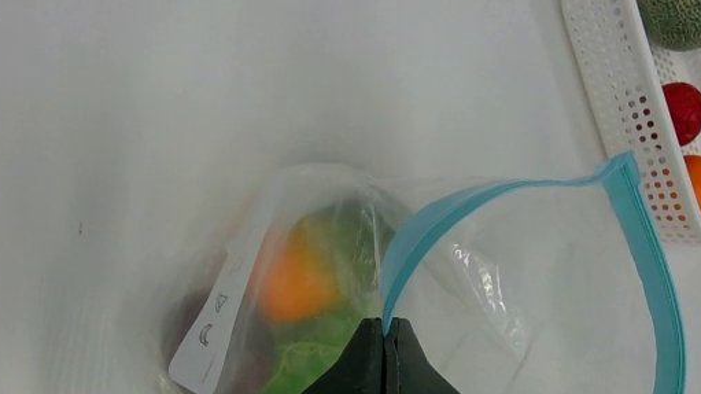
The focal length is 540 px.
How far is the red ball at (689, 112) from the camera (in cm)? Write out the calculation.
Real size: about 5.6 cm
Edges: (681, 83), (696, 136)
Size in pixels = sqrt((696 - 681)^2 + (136 - 83)^2) = 55 px
Distance from the camera = focal length * real size / size in pixels = 540 * 5.6 / 55 = 55.0 cm
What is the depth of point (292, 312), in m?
0.325
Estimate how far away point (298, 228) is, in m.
0.348
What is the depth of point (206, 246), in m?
0.335
